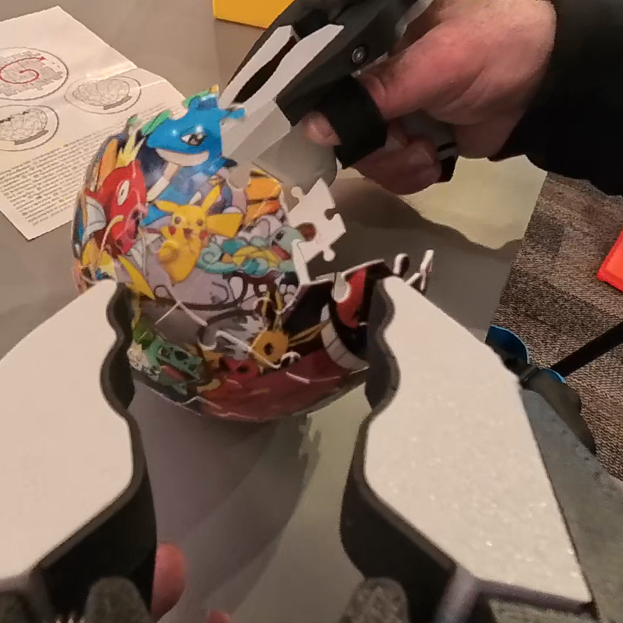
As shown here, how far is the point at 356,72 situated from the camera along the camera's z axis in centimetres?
22.8

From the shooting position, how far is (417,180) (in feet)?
0.95

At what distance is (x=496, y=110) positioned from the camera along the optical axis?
260 millimetres

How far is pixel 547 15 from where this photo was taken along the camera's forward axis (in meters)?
0.25

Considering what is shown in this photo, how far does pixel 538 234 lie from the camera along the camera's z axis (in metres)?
1.46

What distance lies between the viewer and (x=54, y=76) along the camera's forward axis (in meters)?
0.34

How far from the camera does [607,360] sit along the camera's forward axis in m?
1.25

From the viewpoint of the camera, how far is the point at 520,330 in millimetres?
1242
